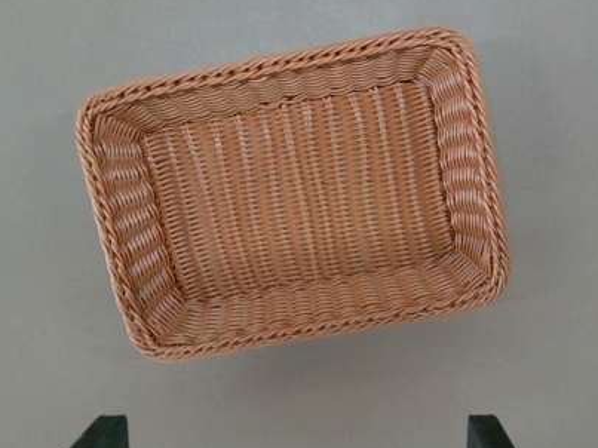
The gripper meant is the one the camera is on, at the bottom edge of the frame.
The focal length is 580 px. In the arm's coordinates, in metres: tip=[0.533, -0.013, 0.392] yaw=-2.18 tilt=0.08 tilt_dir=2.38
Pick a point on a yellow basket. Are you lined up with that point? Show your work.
Yellow basket: pixel (306, 193)
Going straight down, the gripper lands at: (329, 208)
Error right in the image ≈ -0.022 m
Error up in the image ≈ 0.015 m
Image right, in the arm's axes = (cos(yaw), sin(yaw)) = (cos(-2.18), sin(-2.18)) = (-0.572, -0.820)
Image up, in the arm's axes = (-sin(yaw), cos(yaw)) = (0.820, -0.572)
Move = error right * image right + error up * image up = -0.022 * (-0.572, -0.820) + 0.015 * (0.820, -0.572) = (0.025, 0.009) m
New position = tip + move = (0.533, -0.013) + (0.025, 0.009) = (0.558, -0.004) m
Length of the move = sqrt(0.025^2 + 0.009^2) = 0.027 m
Lined up (within 0.02 m)? 0.027 >= 0.02, so no
